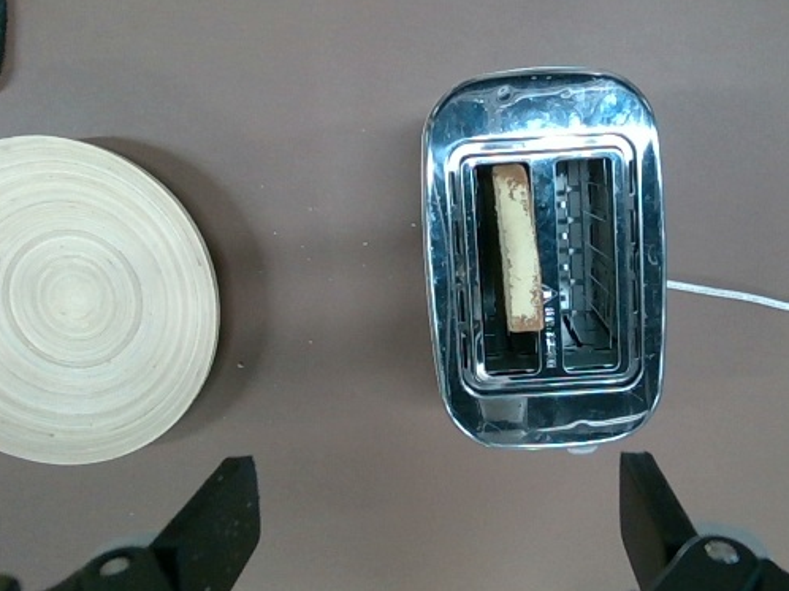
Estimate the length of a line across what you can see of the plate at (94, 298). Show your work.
Physical size ≈ 29.8 cm
Opposite edges: (95, 146), (95, 461)
Size in pixels = 461 - 146 = 315 px
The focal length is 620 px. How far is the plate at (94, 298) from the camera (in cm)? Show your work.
Depth = focal length · physical size / size in pixels = 620 · 29.8 / 315 = 58.7 cm
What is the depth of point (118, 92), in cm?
56.8
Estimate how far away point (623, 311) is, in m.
0.416
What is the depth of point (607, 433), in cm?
41.2
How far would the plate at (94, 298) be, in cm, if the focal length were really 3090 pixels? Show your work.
Depth = focal length · physical size / size in pixels = 3090 · 29.8 / 315 = 292.3 cm
